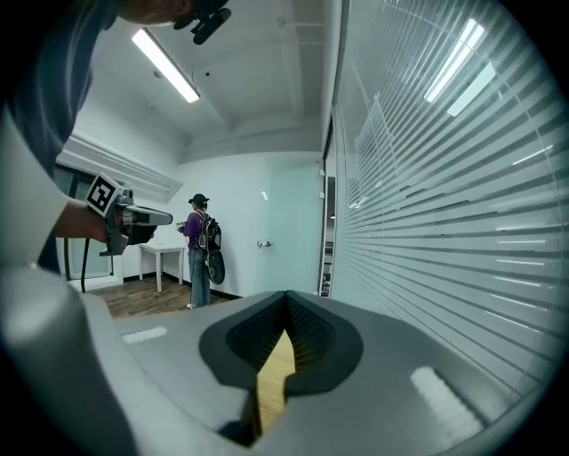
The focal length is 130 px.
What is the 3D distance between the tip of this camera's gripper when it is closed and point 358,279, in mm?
546

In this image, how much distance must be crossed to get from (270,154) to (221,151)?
103.4 cm

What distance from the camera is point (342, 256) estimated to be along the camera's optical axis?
0.74 m

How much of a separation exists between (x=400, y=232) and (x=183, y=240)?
2960mm

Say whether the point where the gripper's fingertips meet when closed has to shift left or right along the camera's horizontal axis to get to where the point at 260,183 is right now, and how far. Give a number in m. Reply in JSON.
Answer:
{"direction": "left", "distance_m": 0.408}

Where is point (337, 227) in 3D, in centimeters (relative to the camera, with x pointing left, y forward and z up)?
(-33.6, 86.8, -0.8)

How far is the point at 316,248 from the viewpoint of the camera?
1.75 meters

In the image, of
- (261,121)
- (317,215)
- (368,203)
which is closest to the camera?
(368,203)

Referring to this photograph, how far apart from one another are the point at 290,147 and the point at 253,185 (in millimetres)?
863

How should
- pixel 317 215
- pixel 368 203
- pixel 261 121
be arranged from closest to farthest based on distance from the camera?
pixel 368 203 < pixel 317 215 < pixel 261 121

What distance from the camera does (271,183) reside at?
193.4 centimetres

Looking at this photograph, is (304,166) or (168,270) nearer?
(304,166)

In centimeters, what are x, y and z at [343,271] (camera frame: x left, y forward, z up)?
(-31.6, 70.2, -25.2)

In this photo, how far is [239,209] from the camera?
2.00 metres

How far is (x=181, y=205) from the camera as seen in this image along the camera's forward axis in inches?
88.76

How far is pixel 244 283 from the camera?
1.91 meters

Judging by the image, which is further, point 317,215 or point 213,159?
point 213,159

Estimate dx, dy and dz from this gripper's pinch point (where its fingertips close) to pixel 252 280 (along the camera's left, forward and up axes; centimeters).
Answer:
(51.7, 178.0, -74.7)

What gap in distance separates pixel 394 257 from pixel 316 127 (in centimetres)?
242.3

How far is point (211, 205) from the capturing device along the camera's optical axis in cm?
211.2

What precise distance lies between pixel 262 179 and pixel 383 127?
1.81 m

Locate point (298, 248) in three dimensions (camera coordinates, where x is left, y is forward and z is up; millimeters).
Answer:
(-149, 1791, -293)

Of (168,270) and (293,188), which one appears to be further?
(168,270)

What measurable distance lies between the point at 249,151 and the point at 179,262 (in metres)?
2.41

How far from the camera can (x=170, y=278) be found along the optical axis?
2.15m

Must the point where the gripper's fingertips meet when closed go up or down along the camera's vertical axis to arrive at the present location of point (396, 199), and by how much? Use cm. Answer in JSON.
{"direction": "up", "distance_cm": 13.2}

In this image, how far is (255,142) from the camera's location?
2.11m
